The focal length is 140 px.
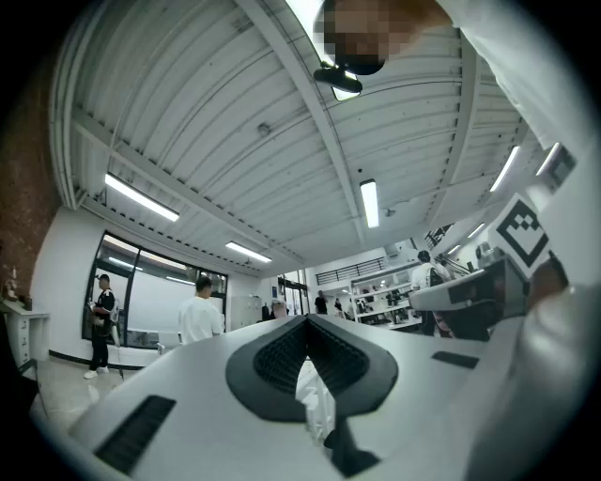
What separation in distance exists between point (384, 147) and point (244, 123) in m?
1.716

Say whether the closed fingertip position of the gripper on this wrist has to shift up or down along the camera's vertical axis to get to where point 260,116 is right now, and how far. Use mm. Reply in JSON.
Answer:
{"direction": "up", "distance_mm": 1337}

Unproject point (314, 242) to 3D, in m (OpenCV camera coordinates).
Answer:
(0.293, -0.025, 3.709)

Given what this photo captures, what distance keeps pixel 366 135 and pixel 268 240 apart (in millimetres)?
2688

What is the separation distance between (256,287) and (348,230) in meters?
3.873

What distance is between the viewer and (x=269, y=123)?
1195 millimetres

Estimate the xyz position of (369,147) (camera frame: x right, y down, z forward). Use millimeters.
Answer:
(850, -1240, 1510)

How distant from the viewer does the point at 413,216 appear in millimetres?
3007

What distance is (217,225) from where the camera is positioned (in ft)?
8.465

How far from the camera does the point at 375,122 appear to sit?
3.999ft

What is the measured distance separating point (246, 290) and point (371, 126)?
207.39 inches

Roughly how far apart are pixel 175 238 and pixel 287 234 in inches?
107.64

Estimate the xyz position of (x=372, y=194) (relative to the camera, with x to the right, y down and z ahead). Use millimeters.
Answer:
(955, -675, 1786)

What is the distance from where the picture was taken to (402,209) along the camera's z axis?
2707 mm

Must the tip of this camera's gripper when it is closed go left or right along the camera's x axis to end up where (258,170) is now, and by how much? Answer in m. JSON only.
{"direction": "left", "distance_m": 0.587}

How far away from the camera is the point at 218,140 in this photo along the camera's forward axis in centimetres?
123.8

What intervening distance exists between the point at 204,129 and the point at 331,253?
399.8 centimetres

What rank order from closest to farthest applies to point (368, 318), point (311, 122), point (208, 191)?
point (311, 122) < point (208, 191) < point (368, 318)

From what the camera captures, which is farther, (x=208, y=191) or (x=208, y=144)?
(x=208, y=191)

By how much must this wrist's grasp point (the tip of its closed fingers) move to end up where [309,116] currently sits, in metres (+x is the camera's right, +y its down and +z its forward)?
(0.058, -1.364, 1.065)

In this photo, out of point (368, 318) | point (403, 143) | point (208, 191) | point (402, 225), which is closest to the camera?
point (403, 143)

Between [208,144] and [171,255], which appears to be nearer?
[208,144]

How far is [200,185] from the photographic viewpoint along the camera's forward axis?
1.703m

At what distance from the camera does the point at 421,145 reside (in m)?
1.411

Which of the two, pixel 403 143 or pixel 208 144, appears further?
pixel 403 143

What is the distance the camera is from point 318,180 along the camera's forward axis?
1.968 meters

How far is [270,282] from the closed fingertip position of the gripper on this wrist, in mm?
6168
